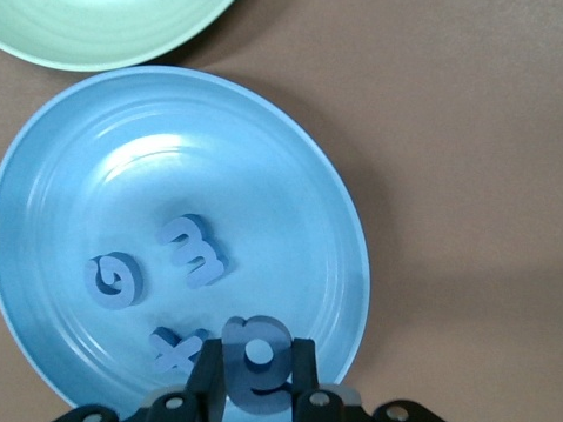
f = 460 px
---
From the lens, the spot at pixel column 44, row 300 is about 0.26 meters away.
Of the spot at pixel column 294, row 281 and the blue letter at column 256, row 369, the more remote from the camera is the spot at pixel column 294, row 281.
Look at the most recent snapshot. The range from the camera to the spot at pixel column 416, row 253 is 0.22 meters.
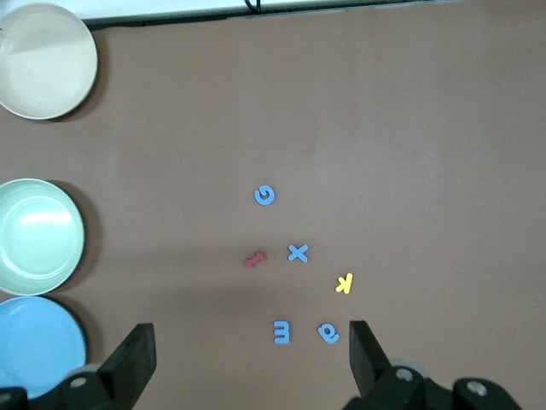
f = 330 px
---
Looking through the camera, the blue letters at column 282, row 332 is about 0.54 meters away.
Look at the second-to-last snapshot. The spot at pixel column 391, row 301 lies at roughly 0.23 meters from the camera.
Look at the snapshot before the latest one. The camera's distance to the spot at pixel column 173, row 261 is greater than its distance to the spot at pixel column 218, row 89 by 0.04 meters.
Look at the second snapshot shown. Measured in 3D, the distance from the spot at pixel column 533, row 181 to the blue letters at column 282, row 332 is 0.47 meters.
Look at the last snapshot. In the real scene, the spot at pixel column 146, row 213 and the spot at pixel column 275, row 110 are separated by 0.28 meters, point to point.
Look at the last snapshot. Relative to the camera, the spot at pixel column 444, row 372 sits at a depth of 0.52 meters.
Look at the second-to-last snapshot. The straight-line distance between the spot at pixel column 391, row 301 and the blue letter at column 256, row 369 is 0.10 meters.
